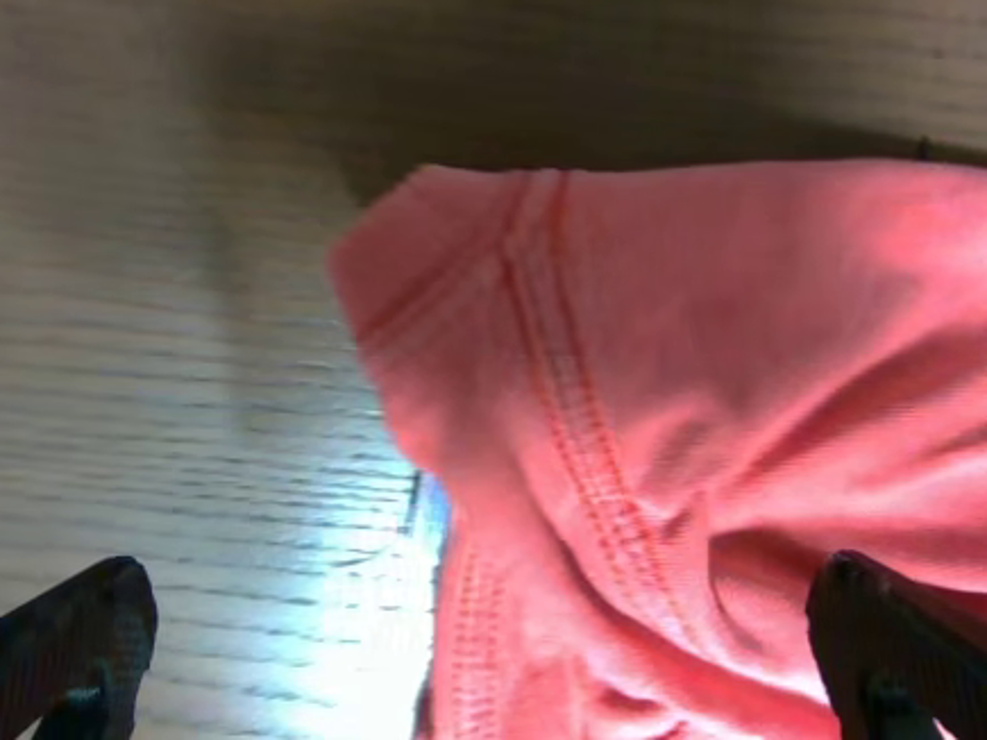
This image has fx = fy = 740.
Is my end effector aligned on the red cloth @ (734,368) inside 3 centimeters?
No
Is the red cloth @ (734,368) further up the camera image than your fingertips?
Yes.
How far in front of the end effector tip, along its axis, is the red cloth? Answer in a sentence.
Depth-wise, along the approach, the red cloth lies in front of the fingers by 5.3 centimeters.
